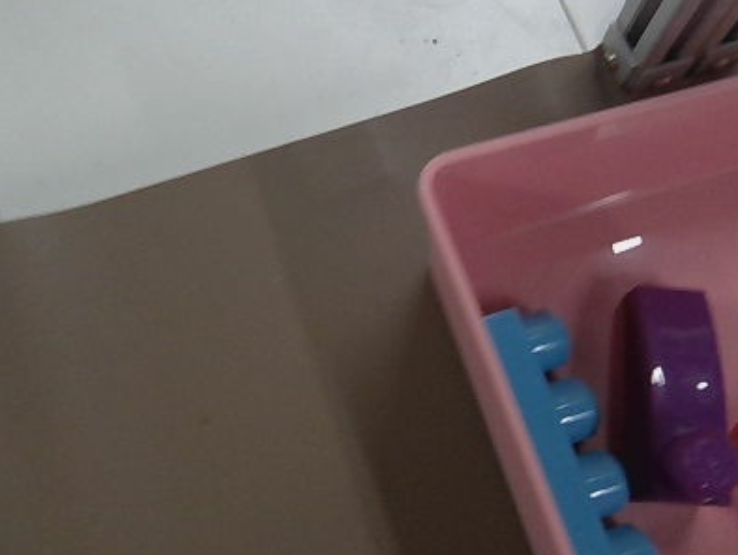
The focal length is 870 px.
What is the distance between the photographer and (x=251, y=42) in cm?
55.8

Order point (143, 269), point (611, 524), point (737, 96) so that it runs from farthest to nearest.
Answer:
1. point (143, 269)
2. point (611, 524)
3. point (737, 96)

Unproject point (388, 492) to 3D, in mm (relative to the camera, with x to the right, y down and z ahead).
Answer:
(9, 94, 383)

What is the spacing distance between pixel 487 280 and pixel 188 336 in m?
0.140

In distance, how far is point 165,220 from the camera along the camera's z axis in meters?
0.414

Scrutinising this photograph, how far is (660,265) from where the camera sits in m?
0.409

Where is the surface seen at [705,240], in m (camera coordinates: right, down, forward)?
(0.162, -0.018, 0.413)

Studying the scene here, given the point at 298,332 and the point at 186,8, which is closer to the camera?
the point at 298,332

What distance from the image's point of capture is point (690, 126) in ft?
1.149

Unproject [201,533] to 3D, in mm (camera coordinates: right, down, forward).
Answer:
(-71, 109, 379)

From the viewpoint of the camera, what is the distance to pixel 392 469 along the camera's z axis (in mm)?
385

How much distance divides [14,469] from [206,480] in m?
0.083

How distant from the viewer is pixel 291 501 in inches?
15.04

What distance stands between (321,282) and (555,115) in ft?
0.467

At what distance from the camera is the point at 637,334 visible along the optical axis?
1.233 feet

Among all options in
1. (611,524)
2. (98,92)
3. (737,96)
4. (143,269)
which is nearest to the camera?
(737,96)

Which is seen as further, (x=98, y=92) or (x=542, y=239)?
(x=98, y=92)

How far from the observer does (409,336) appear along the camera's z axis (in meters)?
0.400

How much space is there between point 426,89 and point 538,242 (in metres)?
0.179

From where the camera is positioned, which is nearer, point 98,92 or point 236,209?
point 236,209

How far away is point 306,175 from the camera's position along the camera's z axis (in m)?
0.420

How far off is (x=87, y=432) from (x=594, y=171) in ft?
0.814

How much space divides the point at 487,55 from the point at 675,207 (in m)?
0.191
